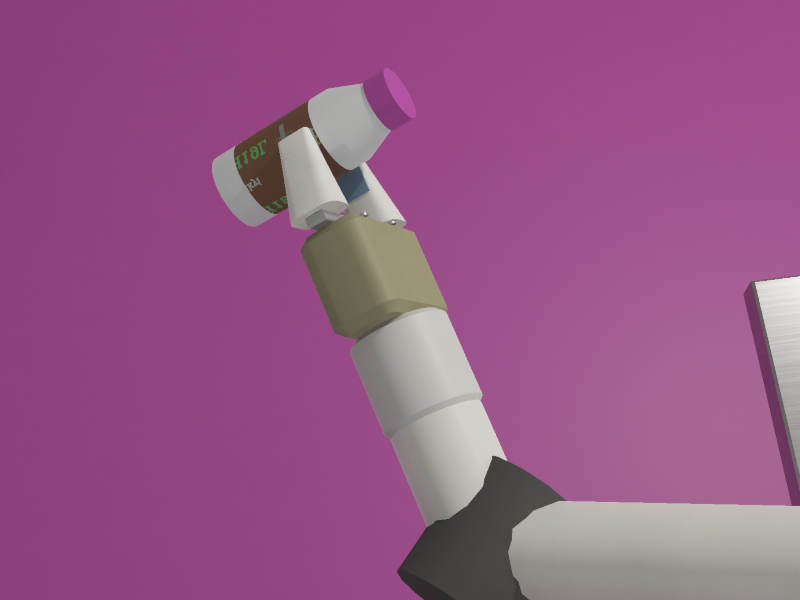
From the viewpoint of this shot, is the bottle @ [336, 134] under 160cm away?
yes
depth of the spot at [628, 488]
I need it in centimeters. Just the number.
173
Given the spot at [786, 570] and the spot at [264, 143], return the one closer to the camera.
spot at [786, 570]
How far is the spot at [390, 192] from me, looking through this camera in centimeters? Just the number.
186
